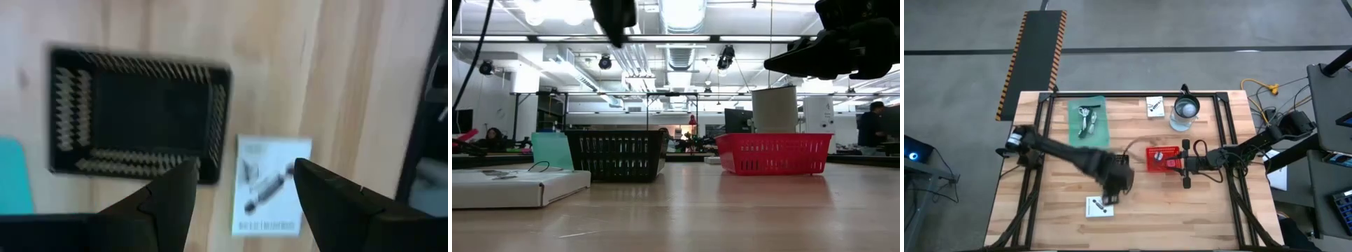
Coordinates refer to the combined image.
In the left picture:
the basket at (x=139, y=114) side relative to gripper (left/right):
Left
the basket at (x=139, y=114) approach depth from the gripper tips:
13 centimeters
